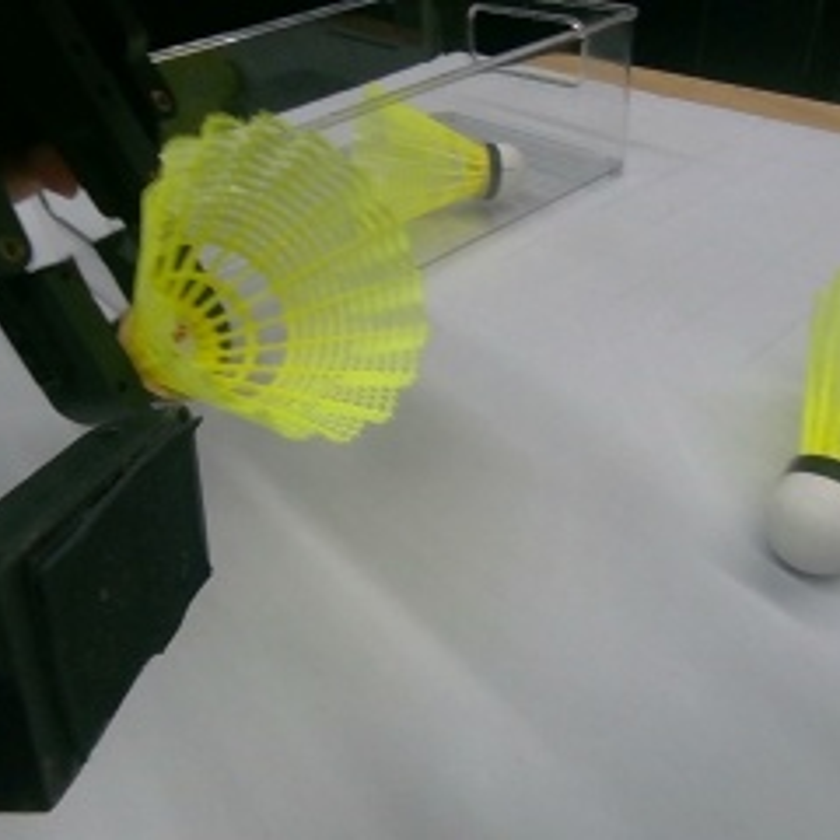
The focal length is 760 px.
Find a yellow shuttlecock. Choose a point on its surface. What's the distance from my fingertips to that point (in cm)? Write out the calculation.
Where the fingertips would meet: pixel (527, 464), depth ≈ 11.2 cm
Yellow shuttlecock: pixel (274, 323), depth ≈ 17.5 cm
Ahead = object depth - fingertip depth = 17.5 - 11.2 = 6.3 cm
Right of the fingertips ≈ -5.3 cm
Down from the fingertips ≈ -2.9 cm
Total distance = √(ahead² + right² + down²) = √(6.3² + (-5.3)² + (-2.9)²) = 8.7 cm
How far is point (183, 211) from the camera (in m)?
0.165
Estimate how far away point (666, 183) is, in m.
0.379
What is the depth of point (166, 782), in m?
0.165
